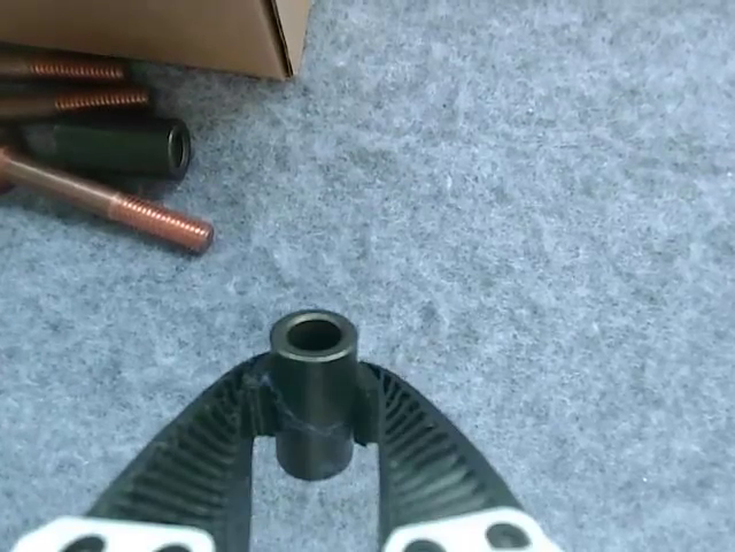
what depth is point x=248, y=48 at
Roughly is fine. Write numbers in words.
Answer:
Six inches
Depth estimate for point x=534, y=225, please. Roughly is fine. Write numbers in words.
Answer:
Six inches
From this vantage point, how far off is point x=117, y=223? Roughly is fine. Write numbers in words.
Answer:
Seven inches
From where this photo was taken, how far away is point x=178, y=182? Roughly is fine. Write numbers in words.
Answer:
Seven inches
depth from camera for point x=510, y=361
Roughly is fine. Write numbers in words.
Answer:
Six inches
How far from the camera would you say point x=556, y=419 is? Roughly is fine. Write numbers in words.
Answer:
Six inches
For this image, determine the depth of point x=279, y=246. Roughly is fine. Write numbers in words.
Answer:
Six inches
